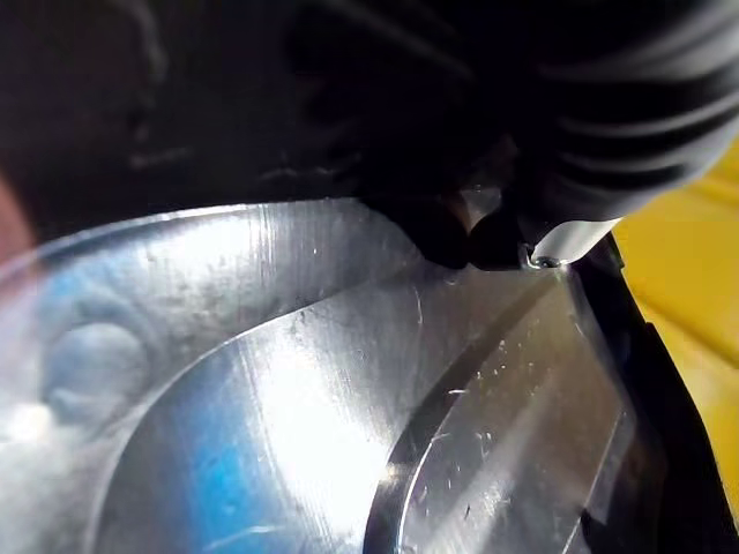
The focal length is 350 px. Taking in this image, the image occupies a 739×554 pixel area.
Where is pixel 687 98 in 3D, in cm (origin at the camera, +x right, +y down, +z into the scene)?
(3.9, -2.4, 4.3)

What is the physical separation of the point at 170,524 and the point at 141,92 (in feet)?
0.230

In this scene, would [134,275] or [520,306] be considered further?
[520,306]

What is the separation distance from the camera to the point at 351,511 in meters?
0.079

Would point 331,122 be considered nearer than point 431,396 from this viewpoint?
Yes

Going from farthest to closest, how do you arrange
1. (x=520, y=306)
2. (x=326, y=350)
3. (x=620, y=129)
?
(x=520, y=306)
(x=326, y=350)
(x=620, y=129)

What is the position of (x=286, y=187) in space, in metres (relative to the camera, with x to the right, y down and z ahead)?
(-0.019, -0.021, 0.073)

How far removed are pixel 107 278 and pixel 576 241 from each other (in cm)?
9.0

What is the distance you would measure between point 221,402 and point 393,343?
0.145 feet

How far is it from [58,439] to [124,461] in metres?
0.011

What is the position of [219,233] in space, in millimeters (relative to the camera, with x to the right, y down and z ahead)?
(-32, -11, 71)

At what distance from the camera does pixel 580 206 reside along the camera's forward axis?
0.216 feet

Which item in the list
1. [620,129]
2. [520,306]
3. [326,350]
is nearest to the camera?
[620,129]

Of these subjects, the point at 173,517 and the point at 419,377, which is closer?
the point at 173,517

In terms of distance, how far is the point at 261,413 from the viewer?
0.075 metres

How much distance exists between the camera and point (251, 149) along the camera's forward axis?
2.44 inches

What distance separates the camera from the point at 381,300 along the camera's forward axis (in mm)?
95

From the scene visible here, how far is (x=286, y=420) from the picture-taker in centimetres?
7.7

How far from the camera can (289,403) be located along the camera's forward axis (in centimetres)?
7.8

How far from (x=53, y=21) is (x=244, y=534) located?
83mm

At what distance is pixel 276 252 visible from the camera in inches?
3.05

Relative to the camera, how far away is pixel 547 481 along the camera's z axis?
0.398 ft

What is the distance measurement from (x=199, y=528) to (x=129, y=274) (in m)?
0.048
